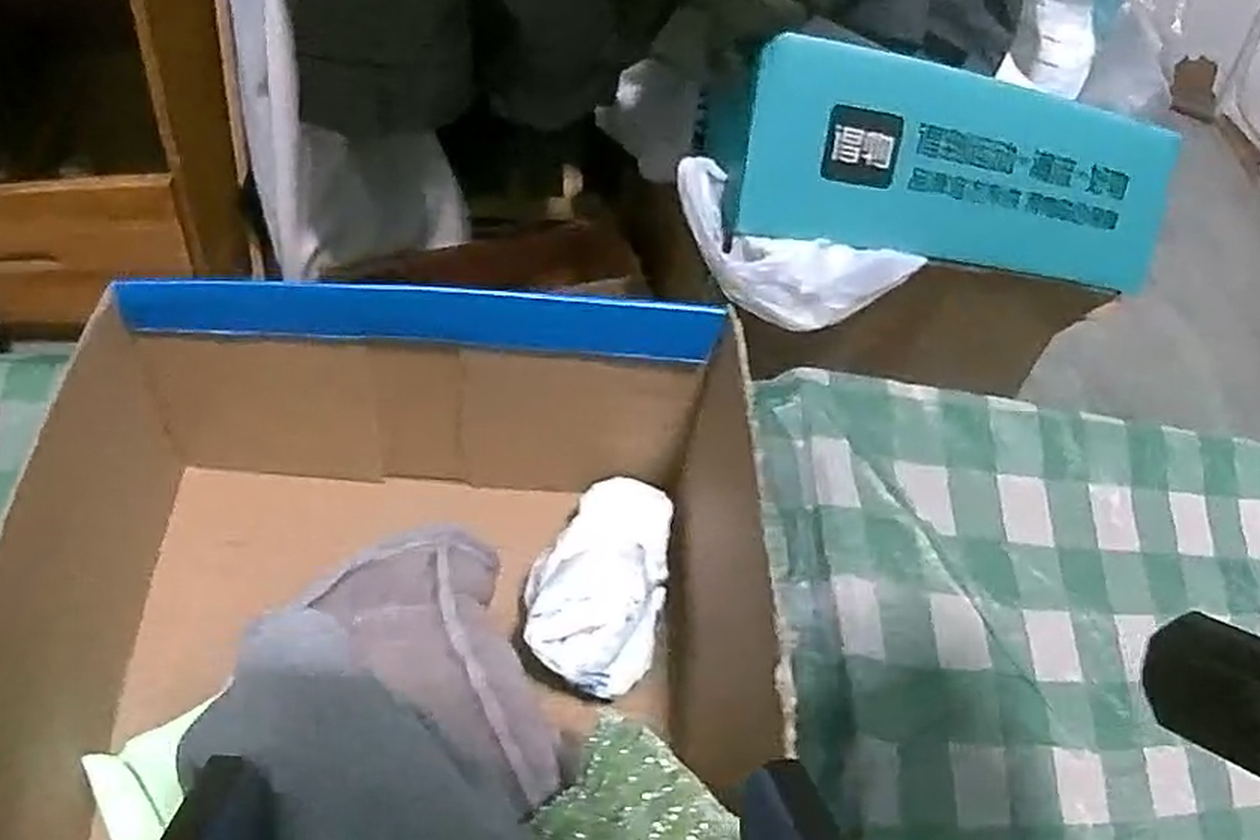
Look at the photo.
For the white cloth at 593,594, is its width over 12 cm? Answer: no
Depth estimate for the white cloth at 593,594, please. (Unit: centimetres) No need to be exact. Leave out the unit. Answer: 31
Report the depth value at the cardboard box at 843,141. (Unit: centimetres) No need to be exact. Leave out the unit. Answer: 51
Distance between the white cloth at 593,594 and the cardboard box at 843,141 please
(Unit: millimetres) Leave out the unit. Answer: 383
